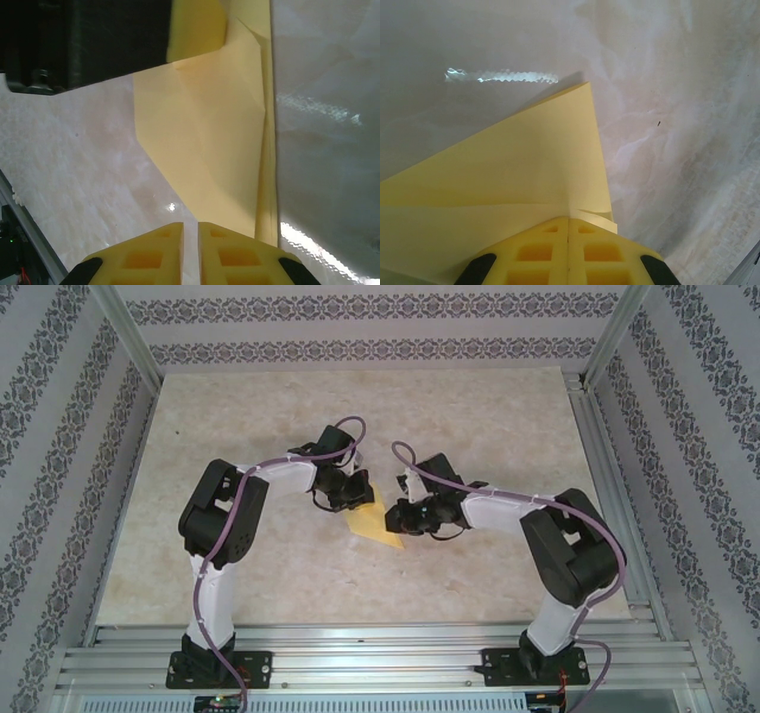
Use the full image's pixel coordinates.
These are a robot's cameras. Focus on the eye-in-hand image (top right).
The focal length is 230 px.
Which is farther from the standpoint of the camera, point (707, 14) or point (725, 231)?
point (725, 231)

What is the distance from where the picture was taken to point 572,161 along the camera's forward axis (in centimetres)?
8.2

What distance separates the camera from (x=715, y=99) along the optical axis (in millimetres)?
139

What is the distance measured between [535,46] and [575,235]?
0.191 feet

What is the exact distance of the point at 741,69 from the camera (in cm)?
14.8

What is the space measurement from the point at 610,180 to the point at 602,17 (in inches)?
2.49

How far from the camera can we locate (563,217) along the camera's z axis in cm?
9.0

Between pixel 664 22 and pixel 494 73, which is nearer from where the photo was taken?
pixel 494 73

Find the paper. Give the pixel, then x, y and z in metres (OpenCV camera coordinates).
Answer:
[528,172], at (-0.011, 0.009, 0.072)

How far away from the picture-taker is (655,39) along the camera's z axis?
0.290 ft

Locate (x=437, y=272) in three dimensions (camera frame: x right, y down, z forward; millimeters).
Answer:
(-35, 34, 62)

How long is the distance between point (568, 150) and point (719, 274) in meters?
0.397

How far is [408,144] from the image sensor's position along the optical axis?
2.01 inches

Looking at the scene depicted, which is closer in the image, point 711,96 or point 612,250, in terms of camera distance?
point 612,250

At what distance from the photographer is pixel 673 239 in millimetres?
175

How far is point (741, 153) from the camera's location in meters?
0.208

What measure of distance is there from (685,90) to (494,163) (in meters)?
0.099

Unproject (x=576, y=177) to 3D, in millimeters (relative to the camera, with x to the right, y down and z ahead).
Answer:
(4, 12, 85)
